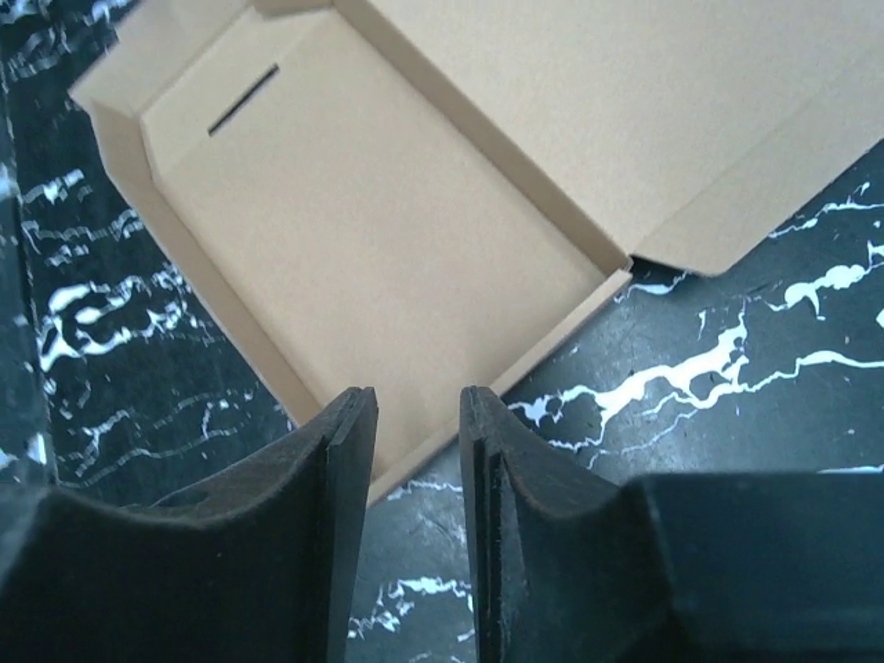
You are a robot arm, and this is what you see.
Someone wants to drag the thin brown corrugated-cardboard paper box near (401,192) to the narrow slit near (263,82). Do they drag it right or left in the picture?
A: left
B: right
A
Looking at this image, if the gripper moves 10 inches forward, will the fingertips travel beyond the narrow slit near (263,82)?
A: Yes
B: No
A
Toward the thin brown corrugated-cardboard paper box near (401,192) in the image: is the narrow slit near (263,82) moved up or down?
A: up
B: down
B
